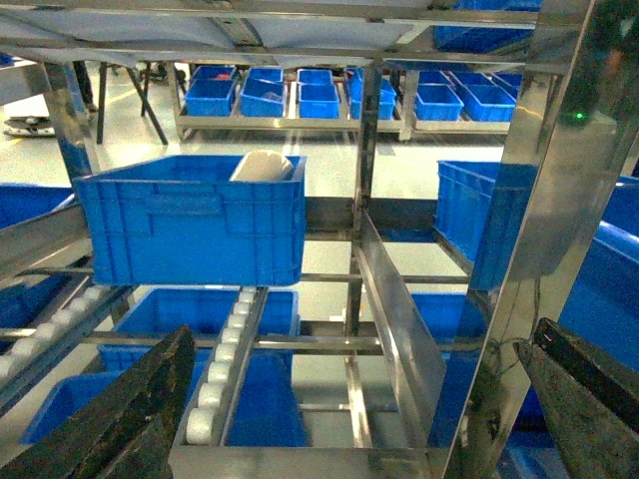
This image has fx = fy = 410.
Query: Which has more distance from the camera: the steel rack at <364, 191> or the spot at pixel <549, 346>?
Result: The steel rack at <364, 191>
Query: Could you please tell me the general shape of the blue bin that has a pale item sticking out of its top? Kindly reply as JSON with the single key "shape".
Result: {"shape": "rectangular box"}
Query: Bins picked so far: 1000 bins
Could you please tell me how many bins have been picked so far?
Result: So far, 1000 bins have been picked.
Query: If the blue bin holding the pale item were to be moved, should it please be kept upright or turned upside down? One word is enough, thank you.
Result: Upright
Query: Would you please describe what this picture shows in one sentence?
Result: The picture shows blue plastic bins on metal racks with roller tracks, with dark gripper fingers visible at the lower left and right edges.
